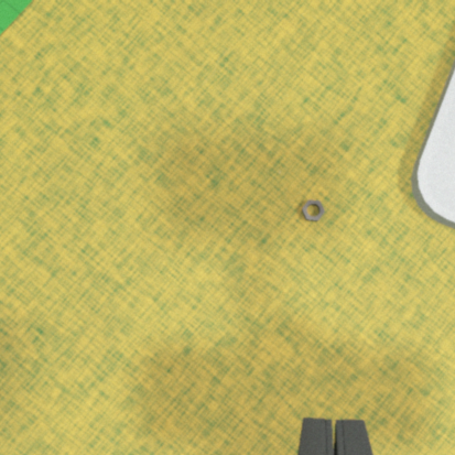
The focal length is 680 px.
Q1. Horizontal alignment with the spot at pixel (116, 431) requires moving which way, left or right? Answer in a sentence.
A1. The spot at pixel (116, 431) lies to the gripper's left.

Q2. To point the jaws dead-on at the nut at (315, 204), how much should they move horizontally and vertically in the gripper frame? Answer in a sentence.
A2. The gripper is lined up with the nut at (315, 204) once it moves 0.1 in to the left and 0.1 in up.

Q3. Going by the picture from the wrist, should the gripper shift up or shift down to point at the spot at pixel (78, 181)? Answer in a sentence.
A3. To face the spot at pixel (78, 181) head-on, the arm should shift in its camera frame up.

